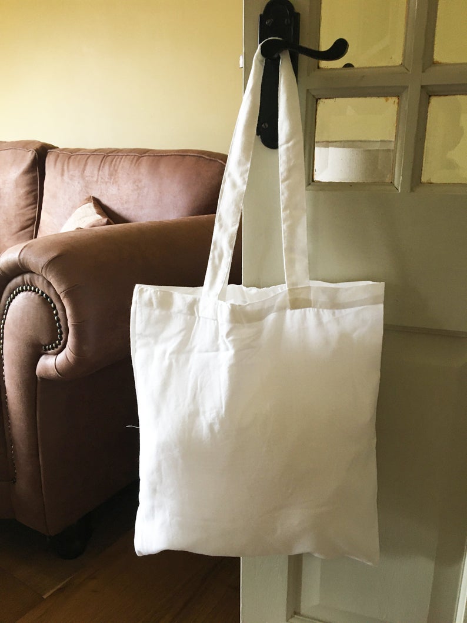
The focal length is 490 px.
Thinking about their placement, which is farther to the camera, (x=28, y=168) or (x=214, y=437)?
(x=28, y=168)

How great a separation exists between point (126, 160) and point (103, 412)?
0.88 meters

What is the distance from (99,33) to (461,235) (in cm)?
180

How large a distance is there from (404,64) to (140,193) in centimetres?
105

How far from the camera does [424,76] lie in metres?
0.56

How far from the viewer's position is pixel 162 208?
1435 millimetres

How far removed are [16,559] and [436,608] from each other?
0.84m

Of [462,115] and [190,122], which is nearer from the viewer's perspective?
[462,115]

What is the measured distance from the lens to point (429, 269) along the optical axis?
60cm

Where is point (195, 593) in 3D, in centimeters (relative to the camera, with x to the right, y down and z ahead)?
(-7, 56, 97)

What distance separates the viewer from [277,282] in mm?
667

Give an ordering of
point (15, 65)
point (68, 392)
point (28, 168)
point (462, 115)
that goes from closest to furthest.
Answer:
point (462, 115)
point (68, 392)
point (28, 168)
point (15, 65)

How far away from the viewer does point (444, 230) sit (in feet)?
1.92

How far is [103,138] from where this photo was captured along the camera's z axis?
1.99 m

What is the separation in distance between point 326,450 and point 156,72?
1.65 metres

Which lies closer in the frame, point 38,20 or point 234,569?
point 234,569

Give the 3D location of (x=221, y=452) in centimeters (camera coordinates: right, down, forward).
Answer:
(-1, 17, 58)

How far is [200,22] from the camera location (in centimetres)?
168

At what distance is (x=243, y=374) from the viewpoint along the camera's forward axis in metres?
0.57

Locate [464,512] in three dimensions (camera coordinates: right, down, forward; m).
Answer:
(0.32, 0.27, 0.67)

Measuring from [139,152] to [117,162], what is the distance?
0.26 ft

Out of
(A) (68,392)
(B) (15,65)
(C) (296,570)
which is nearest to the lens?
(C) (296,570)

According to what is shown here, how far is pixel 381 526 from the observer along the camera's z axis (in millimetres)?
708
